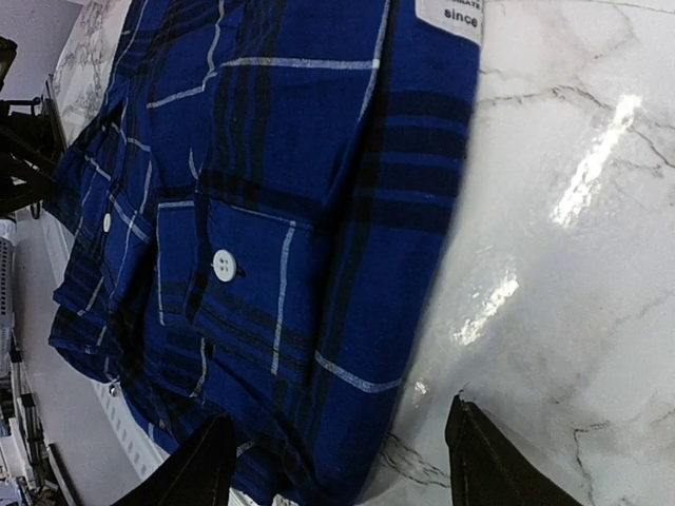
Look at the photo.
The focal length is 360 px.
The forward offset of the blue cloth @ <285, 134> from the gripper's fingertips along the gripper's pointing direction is 56 mm.
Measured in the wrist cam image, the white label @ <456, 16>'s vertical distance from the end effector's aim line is 112 mm up.
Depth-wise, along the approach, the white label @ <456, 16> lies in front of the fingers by 49 mm.
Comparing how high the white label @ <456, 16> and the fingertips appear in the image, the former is higher.
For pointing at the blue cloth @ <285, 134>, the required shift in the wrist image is up.
